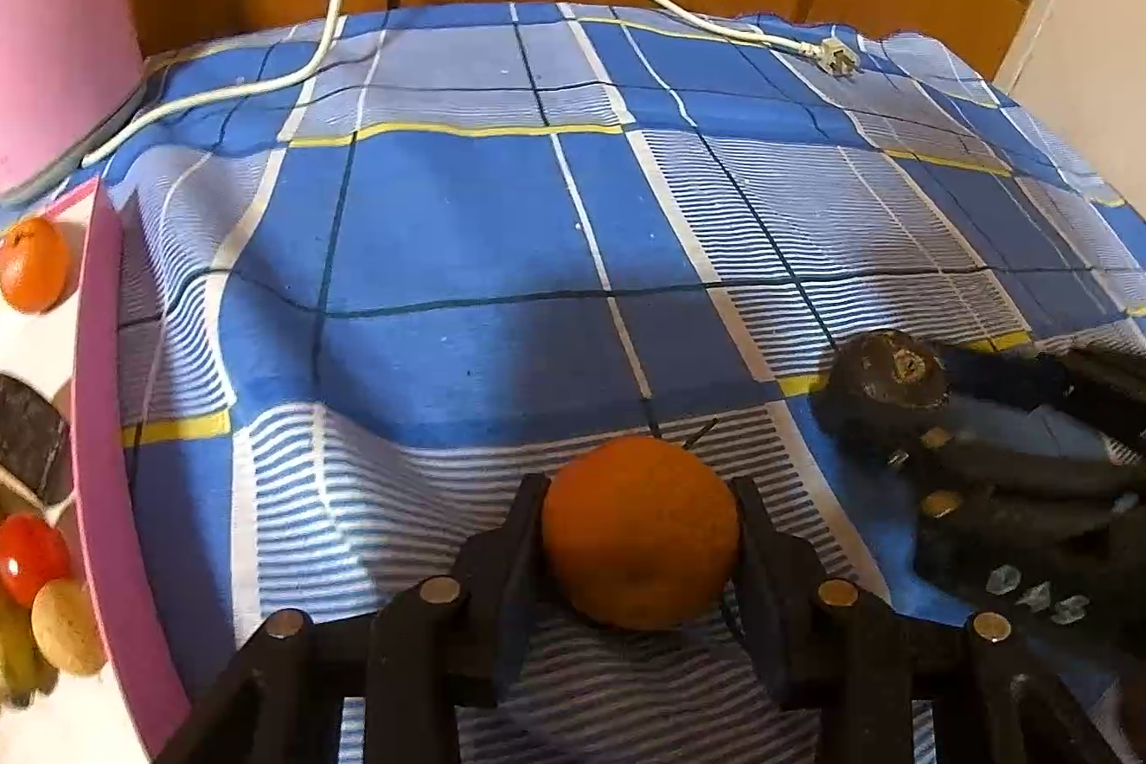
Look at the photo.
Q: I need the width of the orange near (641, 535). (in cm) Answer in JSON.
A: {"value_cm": 4}
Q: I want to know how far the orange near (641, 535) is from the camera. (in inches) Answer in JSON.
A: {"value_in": 4}
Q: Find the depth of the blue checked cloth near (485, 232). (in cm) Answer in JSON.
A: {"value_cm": 18}
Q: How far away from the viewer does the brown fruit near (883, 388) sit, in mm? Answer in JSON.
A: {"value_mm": 148}
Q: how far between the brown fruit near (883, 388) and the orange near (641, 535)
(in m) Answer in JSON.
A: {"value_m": 0.09}
